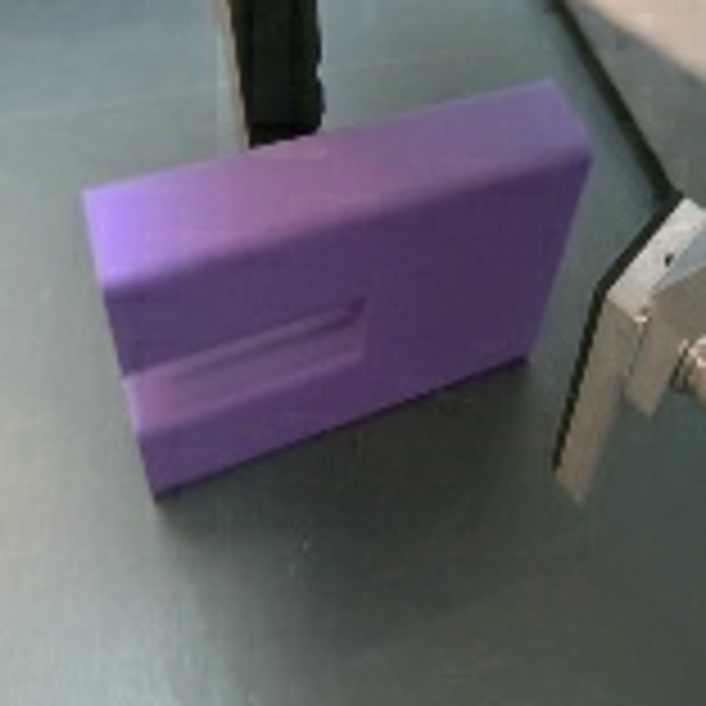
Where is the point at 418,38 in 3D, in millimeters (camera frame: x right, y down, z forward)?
(24, -83, 255)

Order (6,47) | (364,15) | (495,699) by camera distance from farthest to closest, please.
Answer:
(364,15) > (6,47) > (495,699)

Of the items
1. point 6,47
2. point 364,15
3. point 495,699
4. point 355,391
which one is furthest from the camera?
point 364,15

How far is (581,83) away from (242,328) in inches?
6.44

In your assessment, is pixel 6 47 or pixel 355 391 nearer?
pixel 355 391

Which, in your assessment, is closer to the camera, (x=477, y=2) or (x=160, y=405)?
(x=160, y=405)

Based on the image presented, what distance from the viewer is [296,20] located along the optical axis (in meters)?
0.16

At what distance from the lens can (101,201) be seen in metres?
0.13

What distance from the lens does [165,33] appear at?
0.808 ft

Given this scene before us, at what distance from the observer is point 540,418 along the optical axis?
0.18 metres

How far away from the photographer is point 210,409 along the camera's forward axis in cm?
14.9

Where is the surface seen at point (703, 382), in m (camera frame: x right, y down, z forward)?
(0.055, 0.003, 0.107)

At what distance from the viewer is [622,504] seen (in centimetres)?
16.7

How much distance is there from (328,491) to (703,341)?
0.290 feet

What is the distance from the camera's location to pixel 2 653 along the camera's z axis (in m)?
0.14

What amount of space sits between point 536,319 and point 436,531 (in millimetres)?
48

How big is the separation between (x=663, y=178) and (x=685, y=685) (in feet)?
0.41

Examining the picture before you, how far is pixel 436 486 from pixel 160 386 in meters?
0.07

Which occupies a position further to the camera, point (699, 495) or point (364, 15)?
point (364, 15)

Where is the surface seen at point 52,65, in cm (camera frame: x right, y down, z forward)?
(-9.6, -6.9, 23.4)

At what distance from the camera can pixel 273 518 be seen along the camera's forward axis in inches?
6.33

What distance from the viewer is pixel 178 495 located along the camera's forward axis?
6.38 inches
